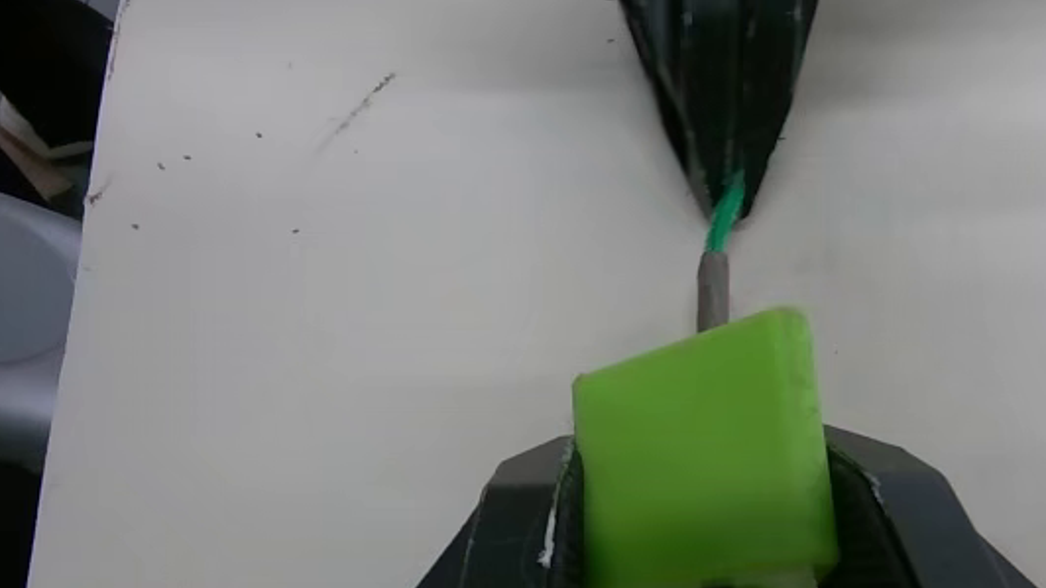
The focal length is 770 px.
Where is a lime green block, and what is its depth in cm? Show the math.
Pixel: (698, 433)
Endpoints: (585, 474), (825, 446)
Apparent span = √((825 - 585)² + (474 - 446)²) = 242 px
Real span ≈ 2.7 cm
Distance from the camera = focal length × real span / apparent span = 770 × 2.7 / 242 = 8.6 cm
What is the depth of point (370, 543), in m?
0.099
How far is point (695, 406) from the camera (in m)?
0.083
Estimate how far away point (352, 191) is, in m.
0.121
